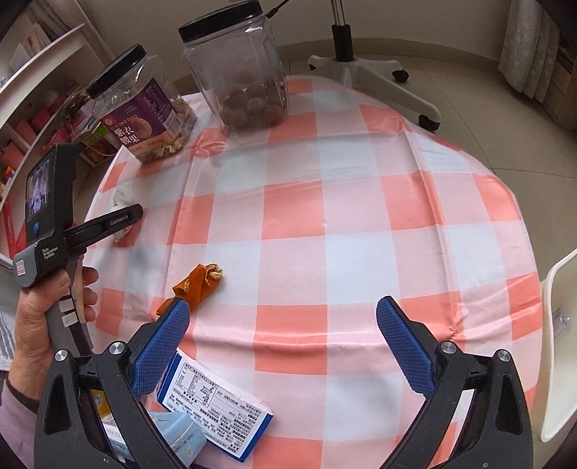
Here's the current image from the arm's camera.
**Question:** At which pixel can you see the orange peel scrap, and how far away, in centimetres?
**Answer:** (196,287), 17.3cm

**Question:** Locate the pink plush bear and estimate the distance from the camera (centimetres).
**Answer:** I can't answer that: there isn't a pink plush bear in the photo.

